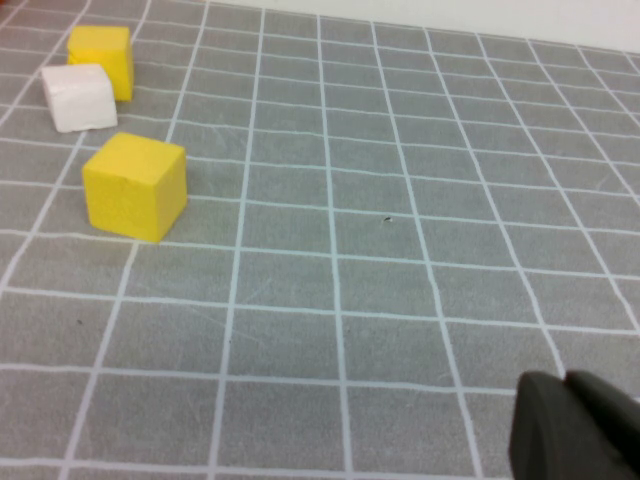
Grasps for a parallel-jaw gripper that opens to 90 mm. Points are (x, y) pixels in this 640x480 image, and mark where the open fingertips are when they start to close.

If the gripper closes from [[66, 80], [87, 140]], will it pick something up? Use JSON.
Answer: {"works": false, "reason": "blocked"}

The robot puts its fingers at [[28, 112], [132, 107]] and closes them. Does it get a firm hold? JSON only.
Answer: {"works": true}

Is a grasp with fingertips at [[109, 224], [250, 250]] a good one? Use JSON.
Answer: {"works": false, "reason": "finger_hits_object"}

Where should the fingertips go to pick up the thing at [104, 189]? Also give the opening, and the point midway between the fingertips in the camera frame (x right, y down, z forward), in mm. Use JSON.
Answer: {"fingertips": [[72, 191], [207, 215]], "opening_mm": 68, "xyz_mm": [-89, -26, 306]}

